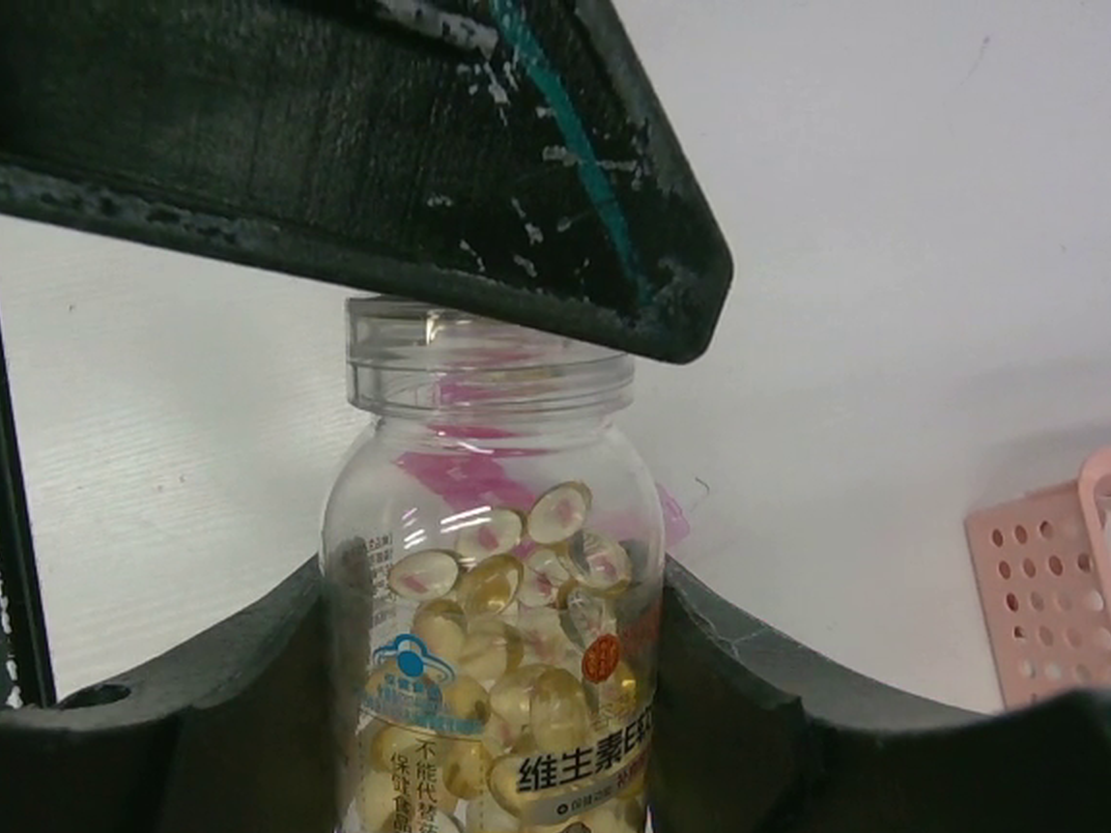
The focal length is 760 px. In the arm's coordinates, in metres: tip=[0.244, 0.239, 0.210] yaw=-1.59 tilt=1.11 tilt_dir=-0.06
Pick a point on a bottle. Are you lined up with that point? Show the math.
Bottle: at (493, 545)
Where the gripper would land if lowered vertically: (495, 551)
Error right in the picture ≈ -0.006 m
Error up in the picture ≈ -0.006 m
Picture right, in the arm's axes = (cos(yaw), sin(yaw)) = (cos(-1.59), sin(-1.59)) = (-0.019, -1.000)
Picture up, in the arm's axes = (-sin(yaw), cos(yaw)) = (1.000, -0.019)
Move = error right × picture right + error up × picture up = -0.006 × (-0.019, -1.000) + (-0.006) × (1.000, -0.019) = (-0.006, 0.006) m
Goal = tip + move = (0.244, 0.239) + (-0.006, 0.006) = (0.238, 0.245) m
Length of the move = √((-0.006)² + 0.006²) = 0.008 m
Lined up (within 0.02 m)? 0.008 < 0.02, so yes
